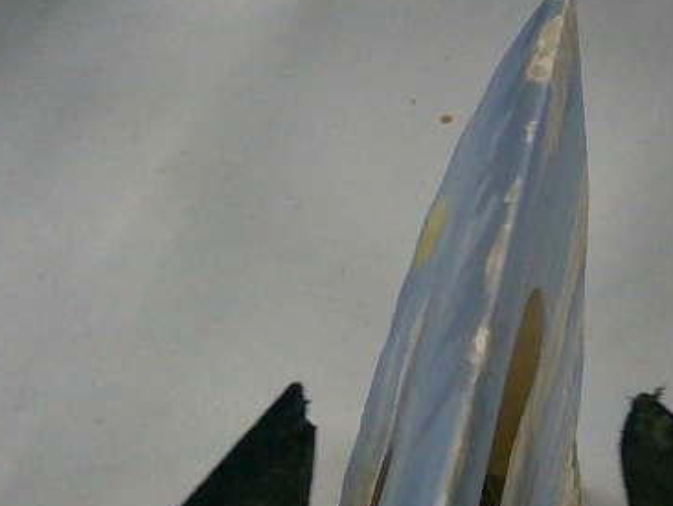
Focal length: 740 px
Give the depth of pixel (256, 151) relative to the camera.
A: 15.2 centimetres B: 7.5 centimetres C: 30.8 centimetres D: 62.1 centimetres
C: 30.8 centimetres

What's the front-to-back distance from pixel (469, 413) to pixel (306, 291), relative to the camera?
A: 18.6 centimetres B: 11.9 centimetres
A: 18.6 centimetres

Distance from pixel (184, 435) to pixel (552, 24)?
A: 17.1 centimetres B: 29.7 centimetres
A: 17.1 centimetres

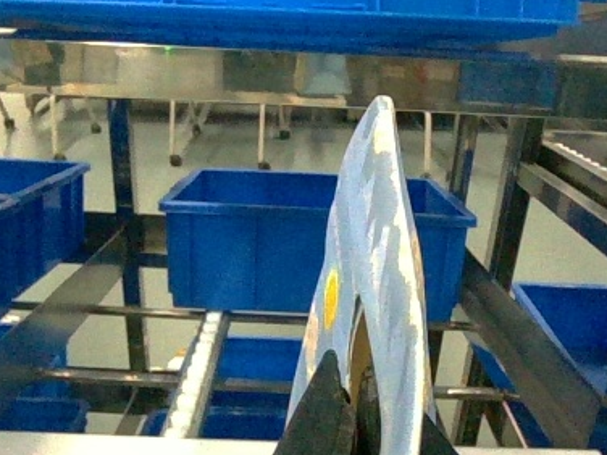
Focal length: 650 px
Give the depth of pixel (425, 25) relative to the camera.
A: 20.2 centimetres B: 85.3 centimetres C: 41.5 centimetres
C: 41.5 centimetres

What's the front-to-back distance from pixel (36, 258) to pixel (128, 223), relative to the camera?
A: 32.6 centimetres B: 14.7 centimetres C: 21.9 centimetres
C: 21.9 centimetres

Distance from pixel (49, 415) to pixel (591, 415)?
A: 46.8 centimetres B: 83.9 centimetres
B: 83.9 centimetres

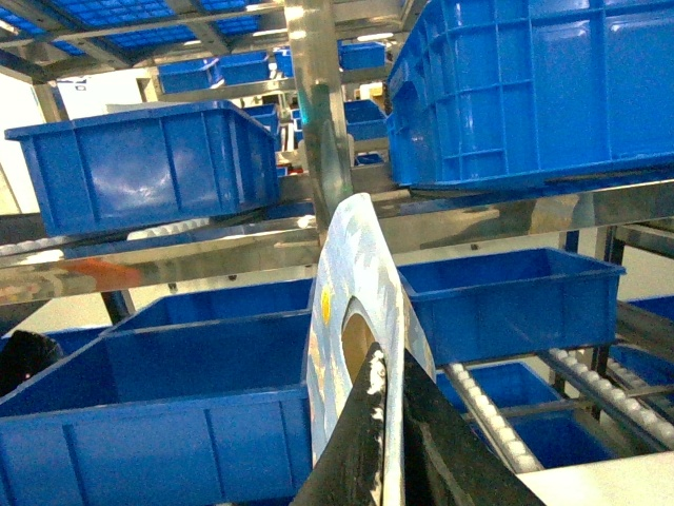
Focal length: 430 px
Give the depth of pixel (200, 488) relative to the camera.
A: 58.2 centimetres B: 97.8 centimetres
A: 58.2 centimetres

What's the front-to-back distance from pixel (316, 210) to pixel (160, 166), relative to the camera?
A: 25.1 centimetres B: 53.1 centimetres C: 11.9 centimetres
A: 25.1 centimetres

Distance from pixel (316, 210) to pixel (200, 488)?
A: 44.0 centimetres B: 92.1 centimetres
A: 44.0 centimetres

